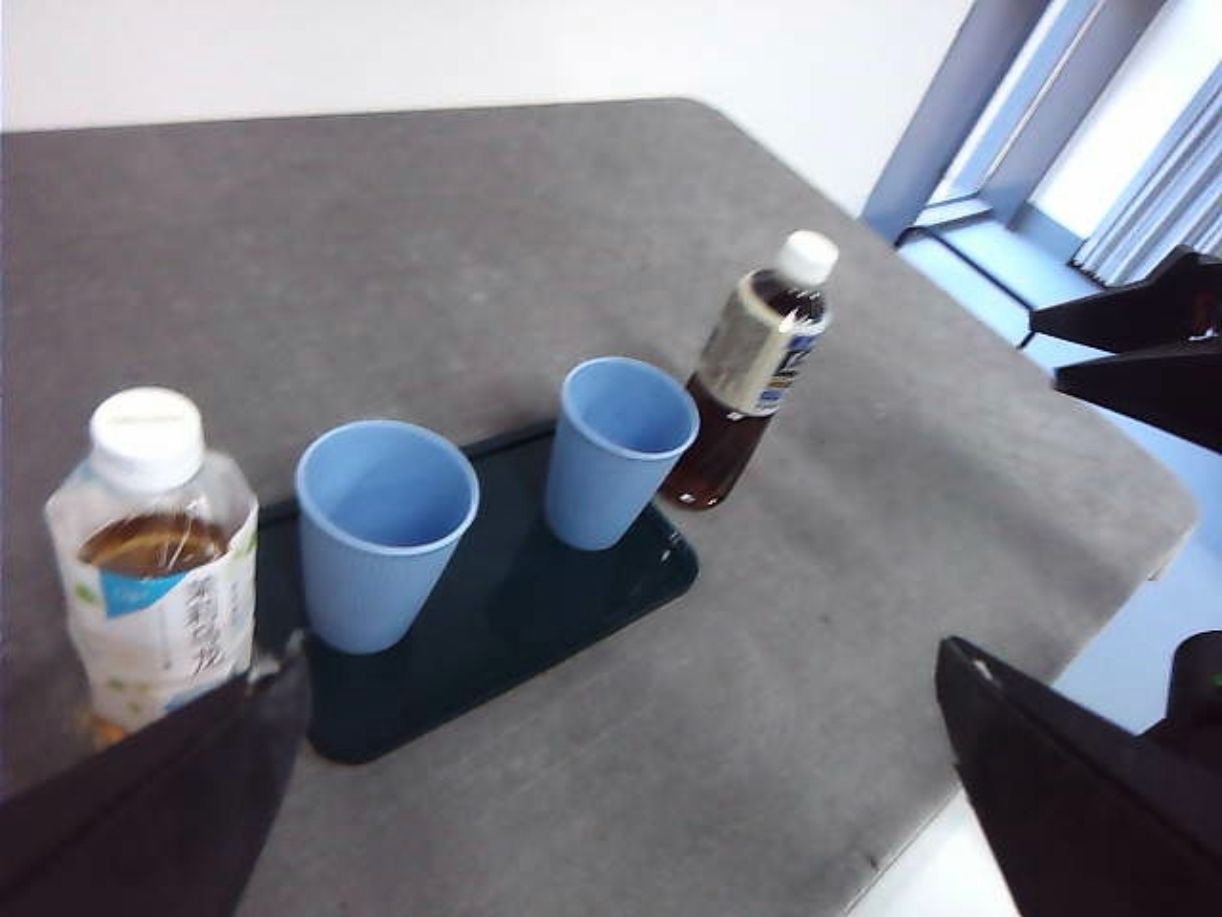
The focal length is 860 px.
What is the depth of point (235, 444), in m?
0.549
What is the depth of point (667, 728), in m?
0.514
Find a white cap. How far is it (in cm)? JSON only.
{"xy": [146, 430], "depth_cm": 27.4}
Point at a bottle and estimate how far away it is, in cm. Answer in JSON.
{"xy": [774, 316], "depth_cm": 52.0}
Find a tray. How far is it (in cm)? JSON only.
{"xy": [520, 602], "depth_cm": 53.7}
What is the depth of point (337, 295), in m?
0.677
